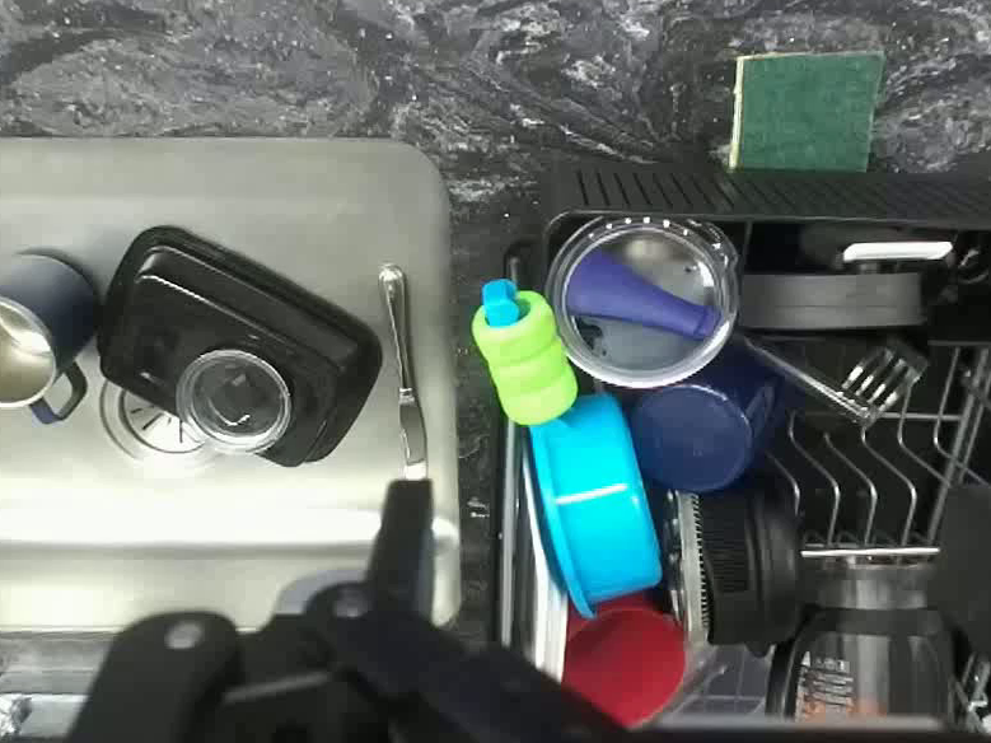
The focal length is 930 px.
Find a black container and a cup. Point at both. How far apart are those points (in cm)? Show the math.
Black container: at (200, 303), depth ≈ 71.3 cm
Cup: at (14, 328), depth ≈ 73.2 cm
Gap in the image plane ≈ 15.3 cm
Depth gap = 73.2 − 71.3 = 1.9 cm
Straight-line distance = √(gap in the image plane² + depth gap²) = √(15.3² + 1.9²) = 15.4 cm
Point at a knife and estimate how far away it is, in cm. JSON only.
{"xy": [393, 280], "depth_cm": 75.2}
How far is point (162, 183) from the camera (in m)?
0.718
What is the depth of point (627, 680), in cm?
53.1
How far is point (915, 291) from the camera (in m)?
0.417
